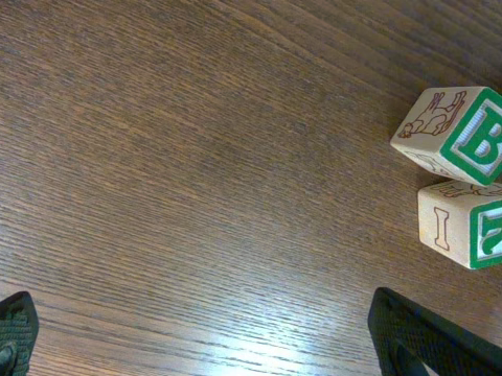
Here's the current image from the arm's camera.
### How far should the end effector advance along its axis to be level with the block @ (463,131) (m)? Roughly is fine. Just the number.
0.06

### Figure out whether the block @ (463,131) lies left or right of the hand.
right

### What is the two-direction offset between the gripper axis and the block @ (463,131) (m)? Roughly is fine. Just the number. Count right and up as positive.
(0.10, 0.04)

